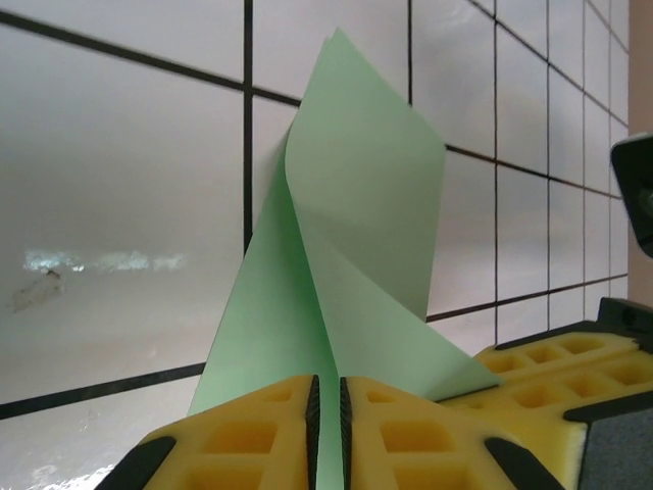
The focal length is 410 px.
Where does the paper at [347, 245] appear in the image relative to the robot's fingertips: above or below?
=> above
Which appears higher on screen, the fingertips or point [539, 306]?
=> point [539, 306]
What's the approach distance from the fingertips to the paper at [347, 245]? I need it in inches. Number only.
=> 3.8
